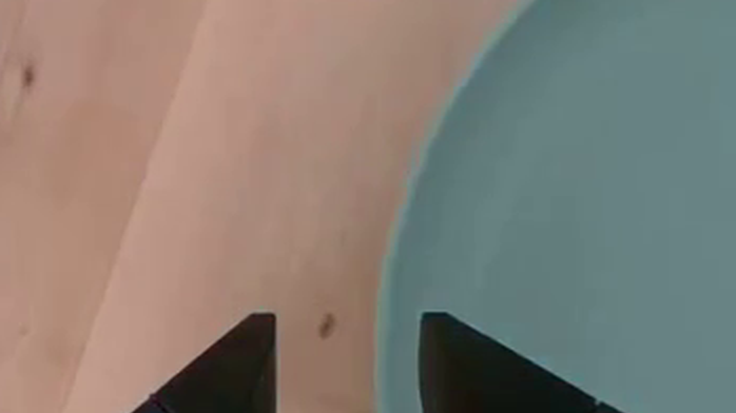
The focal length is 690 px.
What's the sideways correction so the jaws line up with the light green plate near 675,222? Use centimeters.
7.8 centimeters to the right
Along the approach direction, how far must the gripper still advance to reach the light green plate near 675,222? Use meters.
about 0.049 meters
